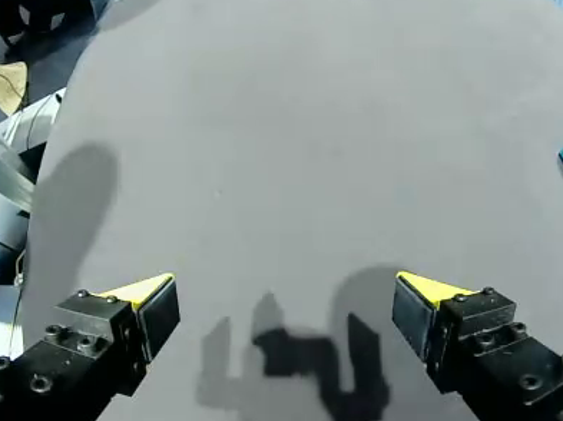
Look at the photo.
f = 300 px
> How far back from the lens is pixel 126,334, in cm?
Around 7.5 cm
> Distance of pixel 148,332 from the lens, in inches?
Around 3.4 in
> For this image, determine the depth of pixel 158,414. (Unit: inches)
Around 7.5 in
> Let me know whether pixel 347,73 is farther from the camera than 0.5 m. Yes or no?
No
